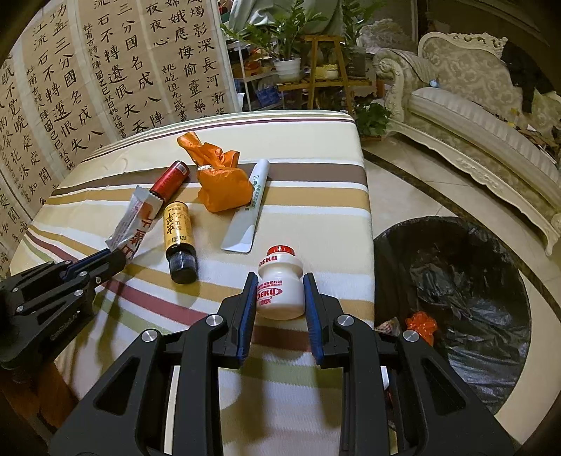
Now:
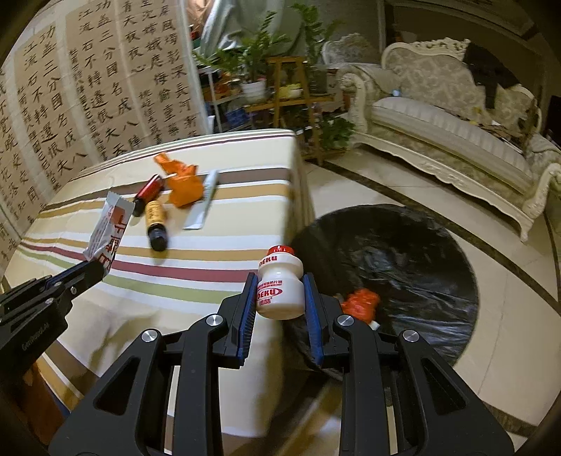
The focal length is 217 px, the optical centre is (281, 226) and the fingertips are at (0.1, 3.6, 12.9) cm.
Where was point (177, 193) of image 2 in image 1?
[213, 194]
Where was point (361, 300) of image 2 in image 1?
[419, 327]
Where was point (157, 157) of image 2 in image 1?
[182, 138]
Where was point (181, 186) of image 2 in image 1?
[220, 186]
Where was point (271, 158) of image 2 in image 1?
[336, 149]
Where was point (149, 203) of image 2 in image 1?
[169, 205]
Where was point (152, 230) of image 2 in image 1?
[174, 254]
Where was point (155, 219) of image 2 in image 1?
[177, 236]
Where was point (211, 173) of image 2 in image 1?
[260, 163]
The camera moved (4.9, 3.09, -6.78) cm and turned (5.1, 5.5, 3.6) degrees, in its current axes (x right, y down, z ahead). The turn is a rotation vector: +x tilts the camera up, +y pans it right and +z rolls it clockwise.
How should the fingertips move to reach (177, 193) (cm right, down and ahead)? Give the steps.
Same point in image 1: (213, 194)
Lens distortion: too large to triangulate
Depth ≈ 21.8 cm
Right of the camera ≈ -11.4 cm
Down from the camera ≈ -3.6 cm
Offset = (right, down, depth) − fingertips = (-11.4, -3.6, 21.8) − (0.1, 3.6, 12.9) = (-11.5, -7.2, 8.9) cm
Between the fingers? no
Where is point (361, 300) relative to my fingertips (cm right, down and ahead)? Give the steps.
Same point in image 1: (419, 327)
Lens distortion: too large to triangulate
Depth ≈ 27.2 cm
Right of the camera ≈ 11.0 cm
Down from the camera ≈ 10.3 cm
Offset = (right, down, depth) − fingertips = (11.0, 10.3, 27.2) − (0.1, 3.6, 12.9) = (10.9, 6.7, 14.3) cm
Between the fingers? no
